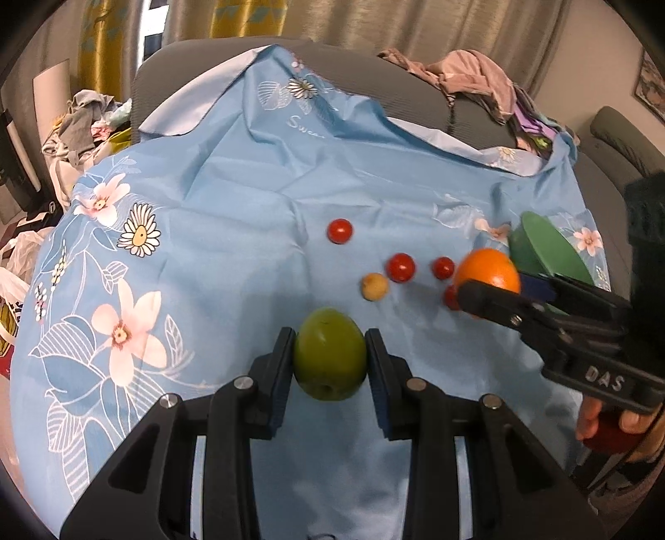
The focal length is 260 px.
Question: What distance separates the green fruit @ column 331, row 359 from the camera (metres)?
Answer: 0.095 m.

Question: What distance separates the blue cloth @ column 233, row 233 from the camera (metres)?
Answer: 0.216 m.

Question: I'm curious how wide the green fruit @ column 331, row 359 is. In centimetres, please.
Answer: 3.0 cm.

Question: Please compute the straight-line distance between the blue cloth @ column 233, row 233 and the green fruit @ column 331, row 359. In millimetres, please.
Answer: 166 mm.

